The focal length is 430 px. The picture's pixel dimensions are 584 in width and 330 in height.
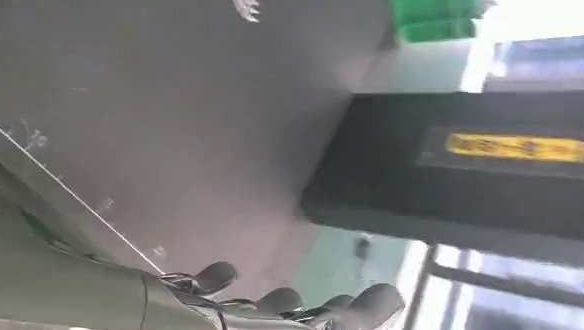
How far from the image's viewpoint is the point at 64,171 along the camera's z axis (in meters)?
0.221

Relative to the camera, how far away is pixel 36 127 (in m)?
0.208

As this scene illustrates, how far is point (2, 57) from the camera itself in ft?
0.639

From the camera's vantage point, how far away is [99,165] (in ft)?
0.775
